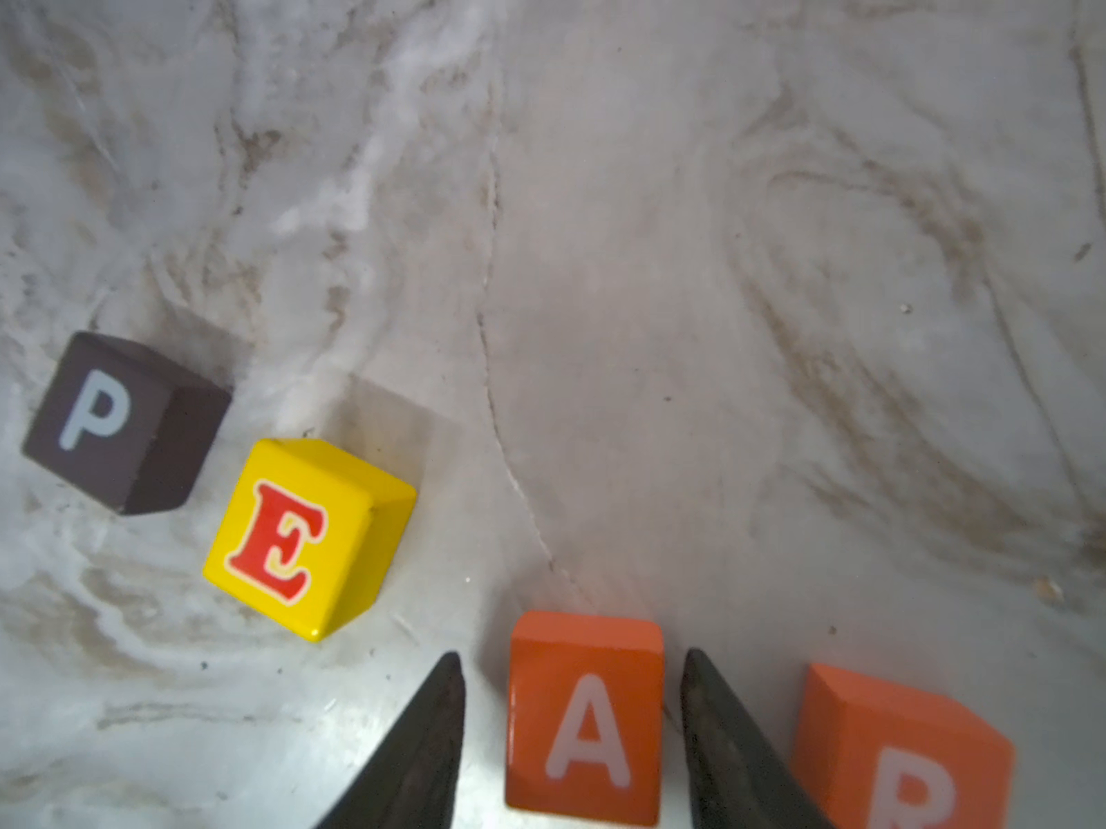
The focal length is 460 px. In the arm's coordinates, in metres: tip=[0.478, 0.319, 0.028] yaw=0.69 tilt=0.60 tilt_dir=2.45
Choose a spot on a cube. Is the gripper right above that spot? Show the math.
Cube: pixel (318, 513)
Going straight down, the gripper lands at: (576, 676)
Gap right in the image: about -0.048 m
Gap up in the image: about 0.031 m
Image right, in the arm's axes = (cos(yaw), sin(yaw)) = (cos(0.69), sin(0.69)) = (0.771, 0.637)
Image up, in the arm's axes = (-sin(yaw), cos(yaw)) = (-0.637, 0.771)
Move = gap right * image right + gap up * image up = -0.048 * (0.771, 0.637) + 0.031 * (-0.637, 0.771) = (-0.057, -0.007) m
New position = tip + move = (0.478, 0.319) + (-0.057, -0.007) = (0.421, 0.312) m
Distance to move = sqrt((-0.057)^2 + (-0.007)^2) = 0.057 m
Lined up (within 0.02 m)? 0.057 >= 0.02, so no
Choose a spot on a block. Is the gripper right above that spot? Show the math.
Block: pixel (585, 663)
Going straight down, the gripper lands at: (576, 676)
Gap right in the image: about 0.002 m
Gap up in the image: about 0.006 m
Image right, in the arm's axes = (cos(yaw), sin(yaw)) = (cos(0.69), sin(0.69)) = (0.771, 0.637)
Image up, in the arm's axes = (-sin(yaw), cos(yaw)) = (-0.637, 0.771)
Move = gap right * image right + gap up * image up = 0.002 * (0.771, 0.637) + 0.006 * (-0.637, 0.771) = (-0.002, 0.006) m
New position = tip + move = (0.478, 0.319) + (-0.002, 0.006) = (0.476, 0.325) m
Distance to move = sqrt((-0.002)^2 + 0.006^2) = 0.006 m
Lined up (within 0.02 m)? 0.006 < 0.02, so yes
